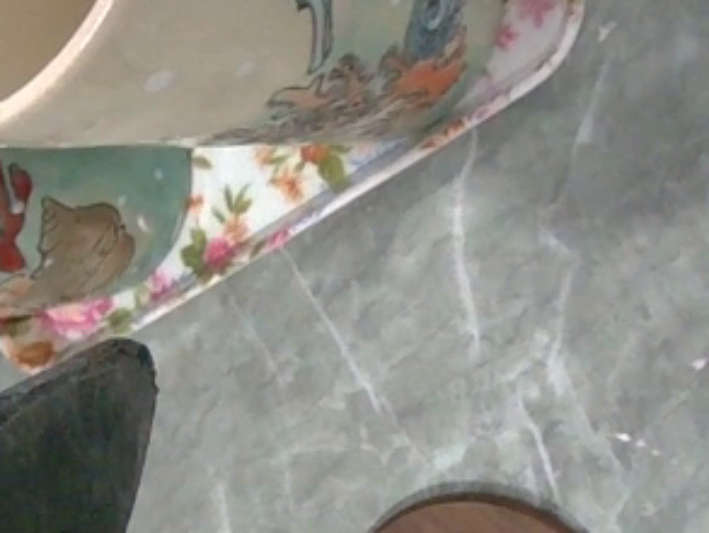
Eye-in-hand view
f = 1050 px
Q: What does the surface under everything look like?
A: Grey with white marble-like veins
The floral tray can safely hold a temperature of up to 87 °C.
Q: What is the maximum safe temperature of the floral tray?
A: 87 °C
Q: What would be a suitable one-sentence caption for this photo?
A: Sea-themed containers sit on a flower-patterned tray on a grey marbled surface.
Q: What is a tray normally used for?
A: A tray is normally used for holding or carrying items together.
Q: Which is closer to the camera if you compare pixel <574, 221> and pixel <32, 413>?
A: pixel <32, 413>
Q: Depth estimate for the floral tray seen at <526, 15>, please. (Unit: centimeters)
A: approx. 26.0 cm
